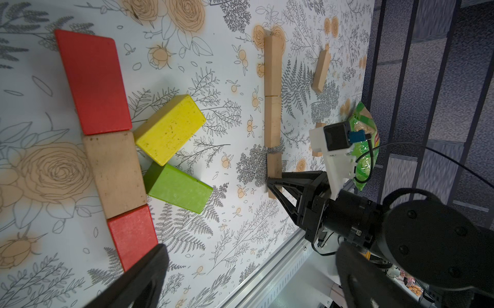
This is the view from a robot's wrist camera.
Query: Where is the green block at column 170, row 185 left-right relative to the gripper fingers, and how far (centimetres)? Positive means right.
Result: -7.2
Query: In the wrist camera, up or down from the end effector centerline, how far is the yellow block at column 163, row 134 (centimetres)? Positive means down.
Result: -3.5
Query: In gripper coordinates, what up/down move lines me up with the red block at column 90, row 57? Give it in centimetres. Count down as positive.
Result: -8.9
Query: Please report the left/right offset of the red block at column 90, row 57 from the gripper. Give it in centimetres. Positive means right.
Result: -10.1
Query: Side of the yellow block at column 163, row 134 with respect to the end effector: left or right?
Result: left
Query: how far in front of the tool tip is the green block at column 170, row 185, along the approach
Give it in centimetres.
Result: 6.7
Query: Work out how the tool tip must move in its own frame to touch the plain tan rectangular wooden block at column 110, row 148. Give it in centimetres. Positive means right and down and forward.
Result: (-9.9, -3.5, 5.0)
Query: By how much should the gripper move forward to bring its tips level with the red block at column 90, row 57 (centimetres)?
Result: 6.1
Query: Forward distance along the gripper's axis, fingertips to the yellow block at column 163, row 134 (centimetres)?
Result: 7.5
